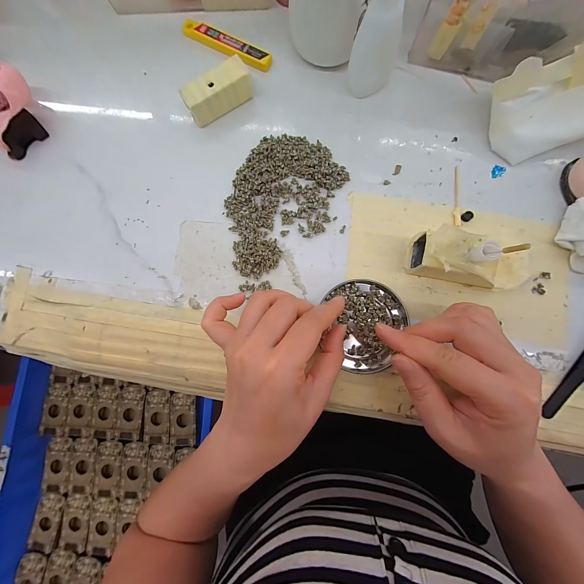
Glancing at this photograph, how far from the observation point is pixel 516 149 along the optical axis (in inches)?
9.21

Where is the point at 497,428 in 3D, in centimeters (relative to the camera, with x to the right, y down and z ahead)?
(11.8, 7.9, 14.6)

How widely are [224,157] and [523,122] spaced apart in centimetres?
27.7

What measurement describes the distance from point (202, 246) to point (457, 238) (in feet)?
0.73

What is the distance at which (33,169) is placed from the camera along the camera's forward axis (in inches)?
10.43

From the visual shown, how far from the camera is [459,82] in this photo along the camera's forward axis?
0.25m

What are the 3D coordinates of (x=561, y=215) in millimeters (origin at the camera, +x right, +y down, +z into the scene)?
(243, -69, 227)

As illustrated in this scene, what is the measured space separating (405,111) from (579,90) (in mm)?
138

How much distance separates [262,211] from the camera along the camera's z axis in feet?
0.79

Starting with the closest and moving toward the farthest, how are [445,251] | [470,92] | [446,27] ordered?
[445,251] → [446,27] → [470,92]

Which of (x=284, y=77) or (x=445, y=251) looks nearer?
(x=445, y=251)

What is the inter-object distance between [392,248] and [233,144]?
190mm

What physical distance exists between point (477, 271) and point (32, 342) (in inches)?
15.77

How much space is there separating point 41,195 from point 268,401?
12.49 inches

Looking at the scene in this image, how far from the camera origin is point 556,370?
0.21 m

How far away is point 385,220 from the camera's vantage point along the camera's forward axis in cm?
23.9

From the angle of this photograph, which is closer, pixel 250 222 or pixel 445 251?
pixel 445 251

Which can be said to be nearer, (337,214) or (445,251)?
(445,251)

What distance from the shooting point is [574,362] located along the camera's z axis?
0.704 feet

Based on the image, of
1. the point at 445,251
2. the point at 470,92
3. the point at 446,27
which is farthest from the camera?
the point at 470,92

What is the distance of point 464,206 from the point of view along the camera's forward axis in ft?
0.78

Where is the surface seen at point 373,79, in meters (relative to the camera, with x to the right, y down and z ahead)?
(0.078, -0.202, 0.241)

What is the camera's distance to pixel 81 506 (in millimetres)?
476
